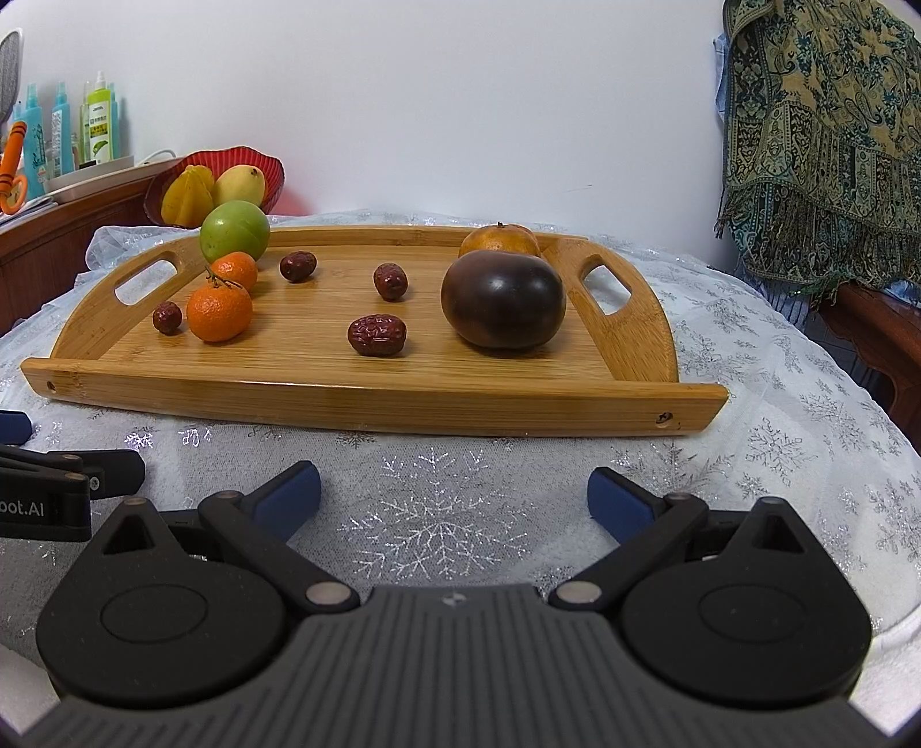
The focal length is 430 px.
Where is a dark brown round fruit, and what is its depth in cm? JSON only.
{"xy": [500, 300], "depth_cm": 19.7}
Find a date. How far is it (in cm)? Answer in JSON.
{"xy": [375, 334], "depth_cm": 20.3}
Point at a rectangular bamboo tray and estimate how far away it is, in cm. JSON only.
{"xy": [369, 396], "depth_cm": 16.2}
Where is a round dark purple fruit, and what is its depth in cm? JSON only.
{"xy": [391, 281], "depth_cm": 26.1}
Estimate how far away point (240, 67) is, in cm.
53.9
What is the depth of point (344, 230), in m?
0.37
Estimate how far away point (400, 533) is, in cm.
13.9
